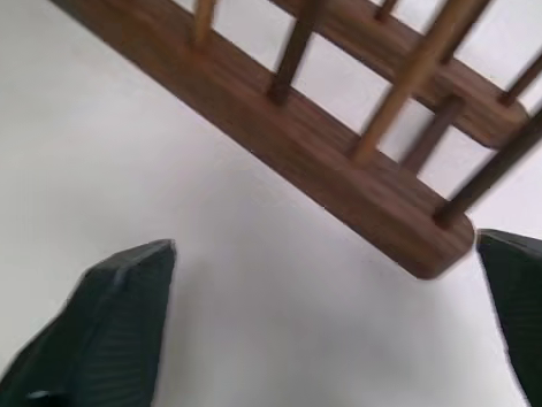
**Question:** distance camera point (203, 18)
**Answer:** Around 6.0 inches.

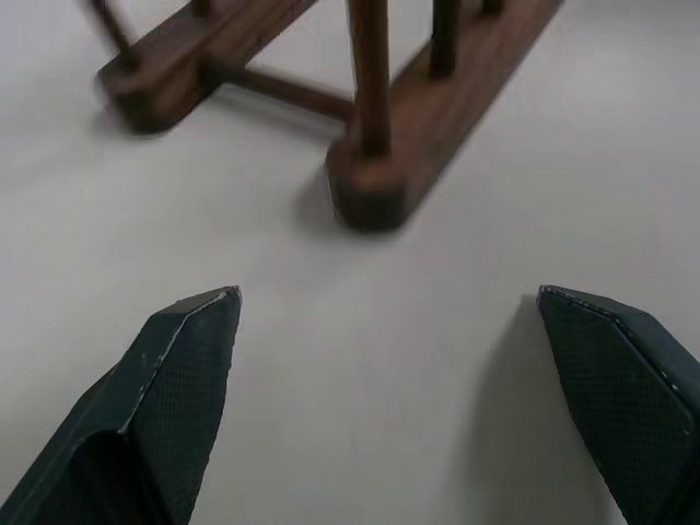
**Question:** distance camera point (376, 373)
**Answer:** Around 3.9 inches.

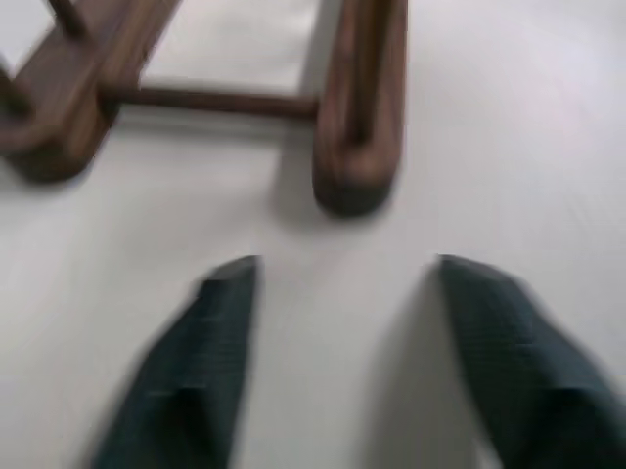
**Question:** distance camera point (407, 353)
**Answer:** Around 3.7 inches.

